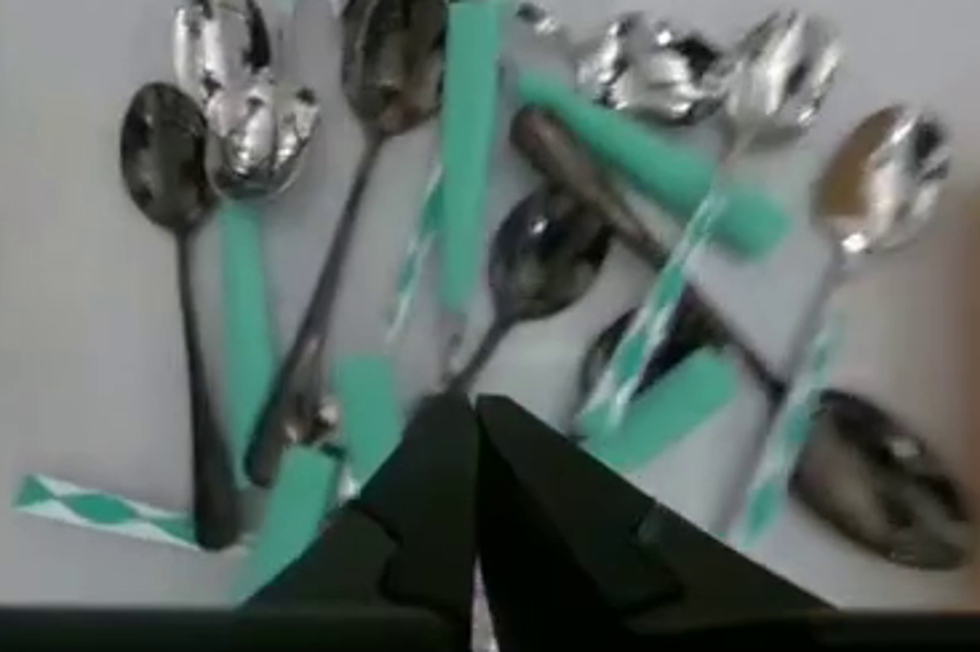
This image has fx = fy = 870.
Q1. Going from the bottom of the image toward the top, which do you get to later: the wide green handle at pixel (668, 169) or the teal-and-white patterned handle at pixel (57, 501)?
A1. the wide green handle

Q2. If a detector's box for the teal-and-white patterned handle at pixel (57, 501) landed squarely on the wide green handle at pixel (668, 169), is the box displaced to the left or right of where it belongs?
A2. right

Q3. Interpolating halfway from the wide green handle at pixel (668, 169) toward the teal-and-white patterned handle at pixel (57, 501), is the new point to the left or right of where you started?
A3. left

